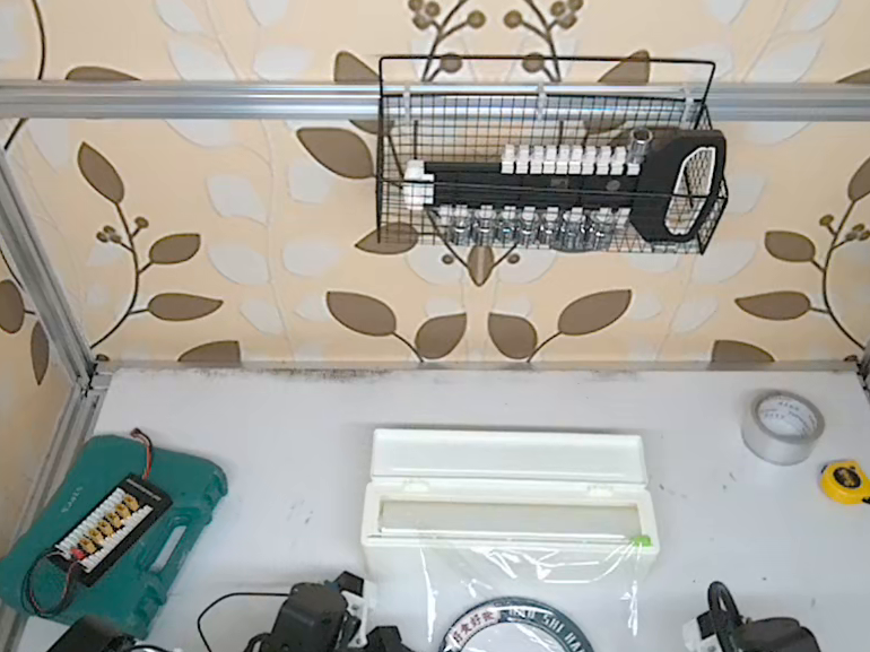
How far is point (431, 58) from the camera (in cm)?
91.3
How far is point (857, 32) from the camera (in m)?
0.89
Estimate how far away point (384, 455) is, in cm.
103.8
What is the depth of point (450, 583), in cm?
93.3
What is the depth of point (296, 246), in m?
1.10
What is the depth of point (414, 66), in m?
0.92
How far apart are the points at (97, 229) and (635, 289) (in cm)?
73.2
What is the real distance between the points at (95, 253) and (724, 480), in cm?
89.3
